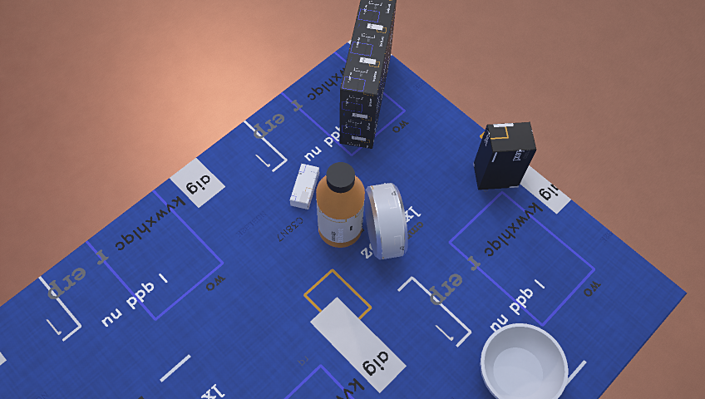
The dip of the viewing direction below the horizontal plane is 63°.
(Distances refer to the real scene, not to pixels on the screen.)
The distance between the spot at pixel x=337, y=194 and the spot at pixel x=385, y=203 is 0.061m.
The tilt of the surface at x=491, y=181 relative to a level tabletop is 90°.
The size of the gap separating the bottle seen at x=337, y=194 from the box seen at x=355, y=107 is 0.089m.
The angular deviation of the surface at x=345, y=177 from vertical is 90°.
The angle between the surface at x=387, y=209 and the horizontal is 7°.
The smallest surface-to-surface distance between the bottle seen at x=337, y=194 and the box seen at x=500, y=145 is 0.152m.
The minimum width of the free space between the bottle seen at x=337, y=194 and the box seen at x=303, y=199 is 0.018m.
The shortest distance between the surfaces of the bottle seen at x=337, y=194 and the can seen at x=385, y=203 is 0.005m.
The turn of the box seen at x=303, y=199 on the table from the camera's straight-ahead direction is 11°.
